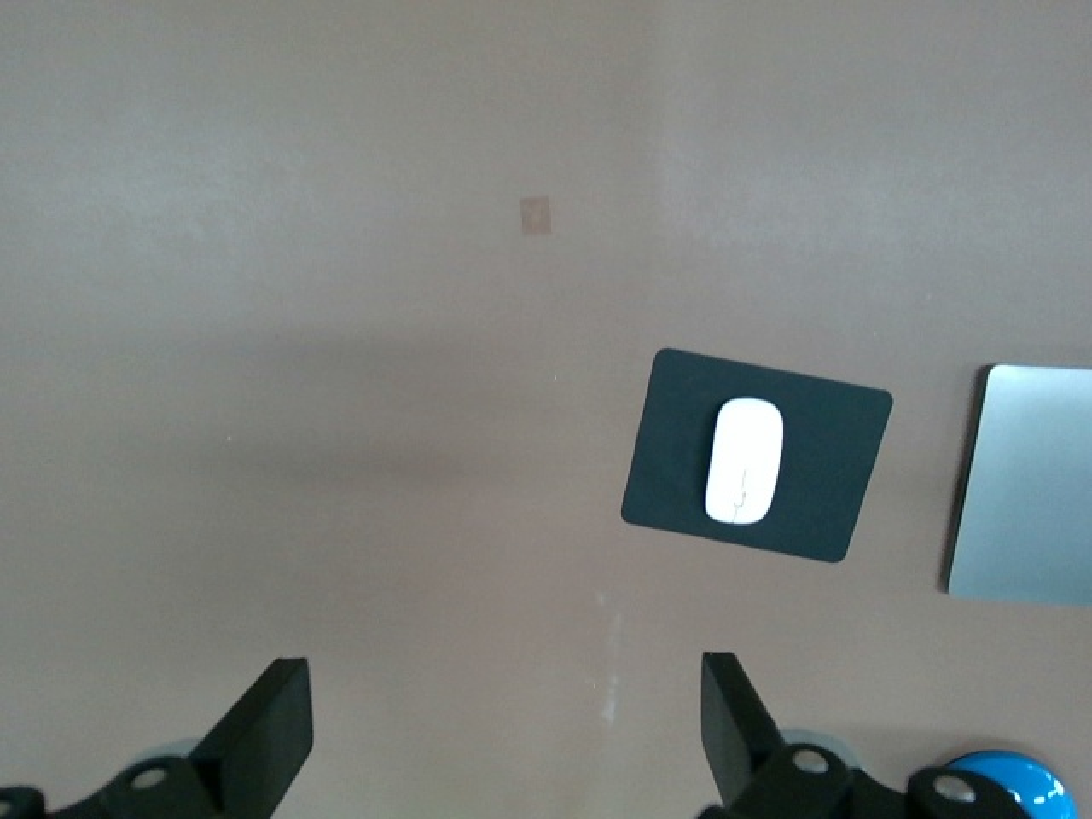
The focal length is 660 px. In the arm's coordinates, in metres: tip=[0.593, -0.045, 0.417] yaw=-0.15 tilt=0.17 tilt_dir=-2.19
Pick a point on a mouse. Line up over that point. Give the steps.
Mouse: at (748, 434)
Spot straight below the gripper: (576, 373)
Offset right in the image ≈ 0.146 m
Offset up in the image ≈ -0.052 m
Image right, in the arm's axes = (cos(yaw), sin(yaw)) = (cos(-0.15), sin(-0.15)) = (0.989, -0.149)
Image up, in the arm's axes = (-sin(yaw), cos(yaw)) = (0.149, 0.989)
Move = offset right * image right + offset up * image up = 0.146 * (0.989, -0.149) + (-0.052) * (0.149, 0.989) = (0.137, -0.073) m
Goal = tip + move = (0.593, -0.045) + (0.137, -0.073) = (0.730, -0.118) m
Length of the move = sqrt(0.137^2 + (-0.073)^2) = 0.155 m
Lined up to begin with (within 0.02 m)? 0.155 >= 0.02, so no
